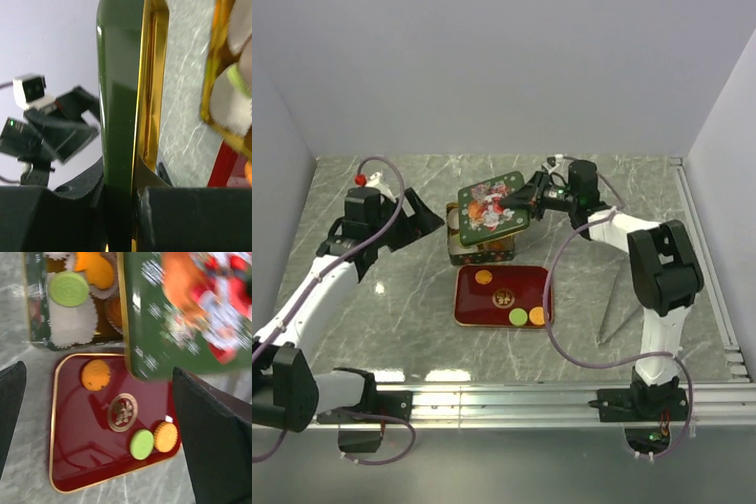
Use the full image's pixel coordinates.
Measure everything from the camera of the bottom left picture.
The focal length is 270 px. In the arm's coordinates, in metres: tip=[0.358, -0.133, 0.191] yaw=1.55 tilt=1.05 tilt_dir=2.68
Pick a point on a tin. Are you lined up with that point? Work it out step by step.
Tin: pixel (31, 275)
Spot straight below the gripper: (4, 357)
Error right in the image ~ 0.018 m
Error up in the image ~ 0.085 m
Image right, in the arm's axes = (cos(yaw), sin(yaw)) = (cos(1.55), sin(1.55)) = (0.021, 1.000)
Image up, in the arm's axes = (-sin(yaw), cos(yaw)) = (-1.000, 0.021)
Move = error right * image right + error up * image up = 0.018 * (0.021, 1.000) + 0.085 * (-1.000, 0.021) = (-0.085, 0.020) m
New position = tip + move = (0.358, -0.133) + (-0.085, 0.020) = (0.273, -0.113) m
Length of the move = sqrt((-0.085)**2 + 0.020**2) = 0.087 m
Lined up (within 0.02 m)? 0.087 >= 0.02, so no
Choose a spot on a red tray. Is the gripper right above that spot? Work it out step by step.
Red tray: pixel (89, 462)
Spot straight below the gripper: (4, 357)
Error right in the image ~ 0.113 m
Error up in the image ~ -0.142 m
Image right, in the arm's axes = (cos(yaw), sin(yaw)) = (cos(1.55), sin(1.55)) = (0.021, 1.000)
Image up, in the arm's axes = (-sin(yaw), cos(yaw)) = (-1.000, 0.021)
Move = error right * image right + error up * image up = 0.113 * (0.021, 1.000) + (-0.142) * (-1.000, 0.021) = (0.144, 0.110) m
New position = tip + move = (0.358, -0.133) + (0.144, 0.110) = (0.502, -0.023) m
Length of the move = sqrt(0.144**2 + 0.110**2) = 0.181 m
Lined up (within 0.02 m)? 0.181 >= 0.02, so no
